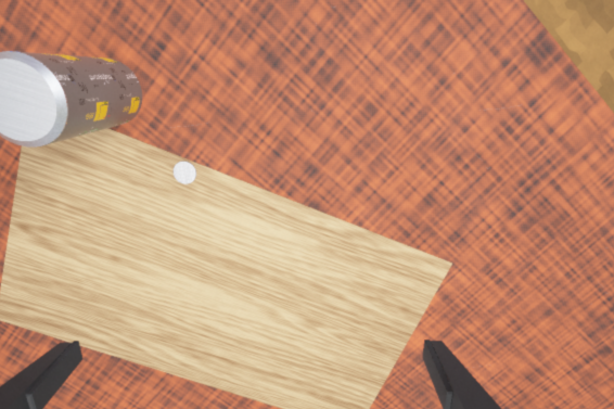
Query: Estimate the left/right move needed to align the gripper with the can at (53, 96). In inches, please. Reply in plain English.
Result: In the left-right direction, the can at (53, 96) is displaced from the claw by 5.2 inches to the left.
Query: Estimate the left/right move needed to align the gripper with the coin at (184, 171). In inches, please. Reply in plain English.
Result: In the left-right direction, the coin at (184, 171) is displaced from the claw by 3.9 inches to the left.
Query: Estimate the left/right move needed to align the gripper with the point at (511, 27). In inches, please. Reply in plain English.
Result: In the left-right direction, the point at (511, 27) is displaced from the claw by 7.1 inches to the right.
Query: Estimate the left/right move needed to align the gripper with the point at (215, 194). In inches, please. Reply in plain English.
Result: In the left-right direction, the point at (215, 194) is displaced from the claw by 2.9 inches to the left.
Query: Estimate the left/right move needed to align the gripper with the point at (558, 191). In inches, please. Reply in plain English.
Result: In the left-right direction, the point at (558, 191) is displaced from the claw by 9.8 inches to the right.
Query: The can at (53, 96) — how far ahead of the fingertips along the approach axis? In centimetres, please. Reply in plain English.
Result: The remaining forward travel before the fingers are even with the can at (53, 96) is 16.7 centimetres.
